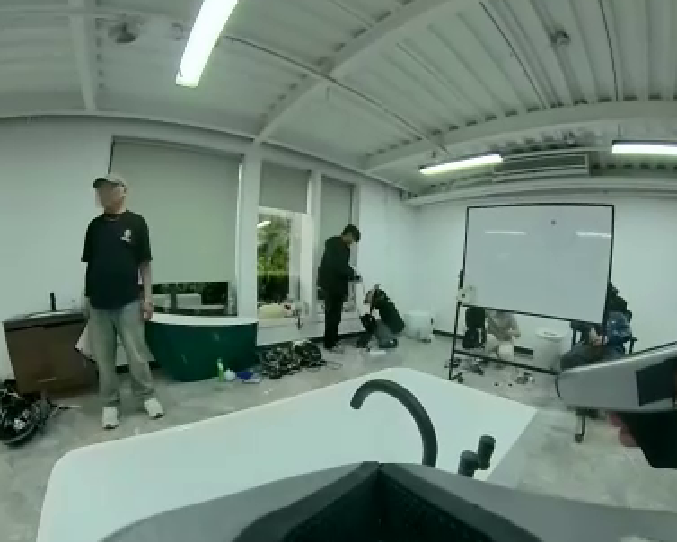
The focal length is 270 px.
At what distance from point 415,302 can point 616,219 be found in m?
3.556

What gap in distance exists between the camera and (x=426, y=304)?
4838 mm

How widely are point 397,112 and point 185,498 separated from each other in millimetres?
3455

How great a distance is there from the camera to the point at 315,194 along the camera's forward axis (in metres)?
3.904

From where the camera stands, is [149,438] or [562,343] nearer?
[149,438]

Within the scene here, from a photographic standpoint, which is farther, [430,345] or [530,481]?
[430,345]

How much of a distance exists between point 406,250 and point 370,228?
93.0 centimetres

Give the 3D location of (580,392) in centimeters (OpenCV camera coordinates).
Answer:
(14.8, 6.7, 11.5)

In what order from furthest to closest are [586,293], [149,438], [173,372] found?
[173,372] → [586,293] → [149,438]

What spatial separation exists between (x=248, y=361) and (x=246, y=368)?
79 mm

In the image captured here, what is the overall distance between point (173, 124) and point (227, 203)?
1099 millimetres

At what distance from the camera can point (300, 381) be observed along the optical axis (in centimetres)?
243.2

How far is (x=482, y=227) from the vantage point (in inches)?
84.12

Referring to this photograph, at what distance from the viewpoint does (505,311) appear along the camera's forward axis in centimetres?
193.2

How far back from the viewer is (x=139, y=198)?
2.696 metres

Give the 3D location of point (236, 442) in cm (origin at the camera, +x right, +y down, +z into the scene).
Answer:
(-35.9, 54.8, 76.7)

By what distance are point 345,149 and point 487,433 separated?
3875 mm

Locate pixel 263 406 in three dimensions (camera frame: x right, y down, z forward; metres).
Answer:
(-0.278, 0.465, 0.870)

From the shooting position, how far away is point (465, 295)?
7.000ft

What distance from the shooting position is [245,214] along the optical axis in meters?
3.352

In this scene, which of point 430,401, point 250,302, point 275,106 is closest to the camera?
point 430,401

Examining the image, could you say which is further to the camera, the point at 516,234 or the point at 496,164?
the point at 496,164

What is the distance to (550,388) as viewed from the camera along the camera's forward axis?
2068mm
